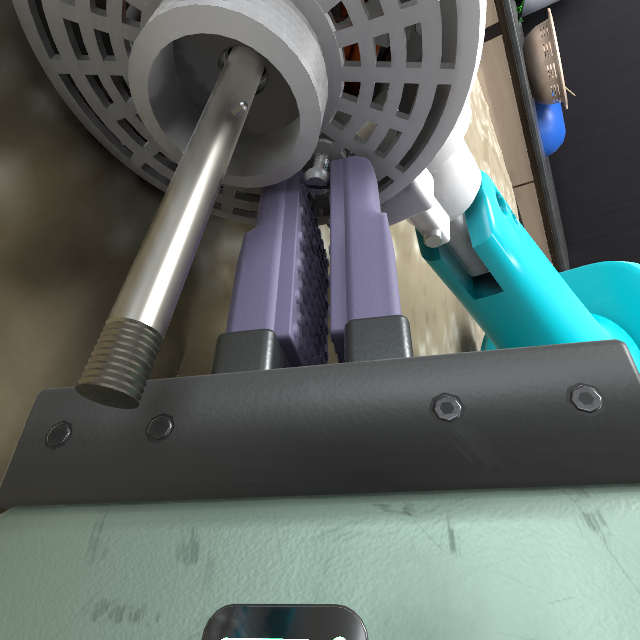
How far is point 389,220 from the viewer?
0.439 ft

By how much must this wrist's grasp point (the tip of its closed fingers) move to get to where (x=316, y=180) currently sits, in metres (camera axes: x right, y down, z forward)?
(-0.003, -0.005, -0.018)

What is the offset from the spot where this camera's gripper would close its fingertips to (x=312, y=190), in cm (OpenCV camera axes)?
(-0.4, -0.3, -1.6)

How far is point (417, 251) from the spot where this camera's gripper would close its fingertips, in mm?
235

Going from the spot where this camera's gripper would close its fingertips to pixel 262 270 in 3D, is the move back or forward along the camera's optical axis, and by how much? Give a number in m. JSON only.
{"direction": "back", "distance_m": 0.035}

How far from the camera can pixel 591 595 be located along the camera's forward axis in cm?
4.7

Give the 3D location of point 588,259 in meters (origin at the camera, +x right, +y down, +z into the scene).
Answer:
(1.207, -0.272, 2.020)

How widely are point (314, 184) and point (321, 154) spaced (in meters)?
0.011

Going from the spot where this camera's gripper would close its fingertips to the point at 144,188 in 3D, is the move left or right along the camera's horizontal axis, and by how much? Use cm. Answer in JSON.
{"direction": "left", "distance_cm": 5.6}

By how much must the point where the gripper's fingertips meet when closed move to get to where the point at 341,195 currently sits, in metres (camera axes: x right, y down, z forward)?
(0.002, 0.000, -0.025)

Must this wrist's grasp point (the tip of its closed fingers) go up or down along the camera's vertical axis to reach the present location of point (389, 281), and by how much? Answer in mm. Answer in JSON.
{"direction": "down", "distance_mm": 22}

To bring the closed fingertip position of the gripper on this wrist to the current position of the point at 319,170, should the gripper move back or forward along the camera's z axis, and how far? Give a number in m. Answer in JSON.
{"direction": "back", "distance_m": 0.019}

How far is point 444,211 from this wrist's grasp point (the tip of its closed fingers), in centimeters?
6.3

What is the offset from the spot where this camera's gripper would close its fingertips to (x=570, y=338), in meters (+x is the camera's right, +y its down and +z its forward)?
(0.129, 0.039, 0.108)

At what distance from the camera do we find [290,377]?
0.070m

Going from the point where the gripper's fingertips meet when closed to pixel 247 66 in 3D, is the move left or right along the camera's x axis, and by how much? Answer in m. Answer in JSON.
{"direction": "left", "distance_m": 0.018}

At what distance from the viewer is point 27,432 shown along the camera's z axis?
7.4 centimetres

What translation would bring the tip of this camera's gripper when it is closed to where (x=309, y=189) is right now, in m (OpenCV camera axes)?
(-0.005, -0.004, -0.016)
